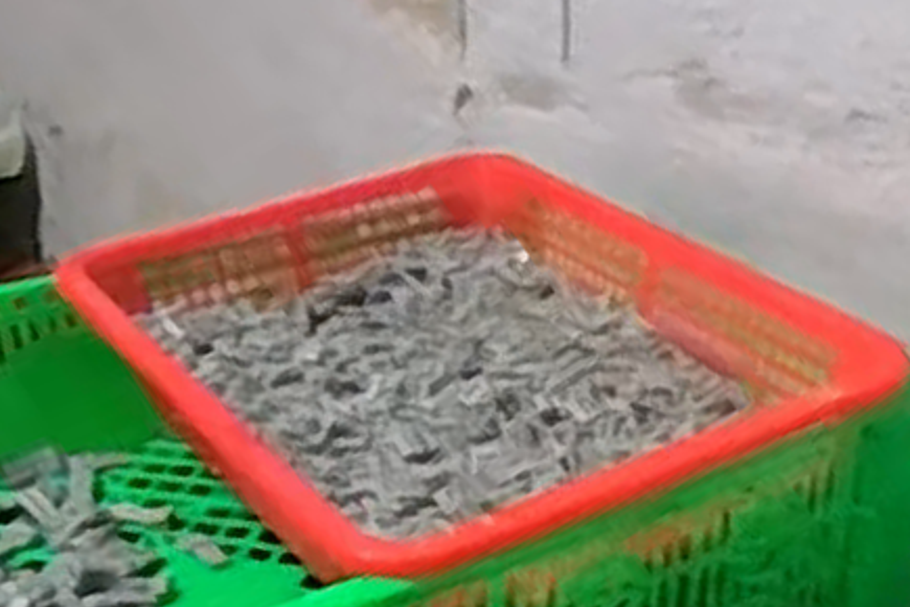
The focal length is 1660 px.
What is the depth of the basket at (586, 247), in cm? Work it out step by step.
Opposite edges: (59, 263), (909, 372)
Physical span: about 34.7 cm
Span in pixels = sqrt((909 - 59)^2 + (372 - 263)^2) = 857 px
Distance = focal length * physical span / span in pixels = 1660 * 34.7 / 857 = 67.2 cm
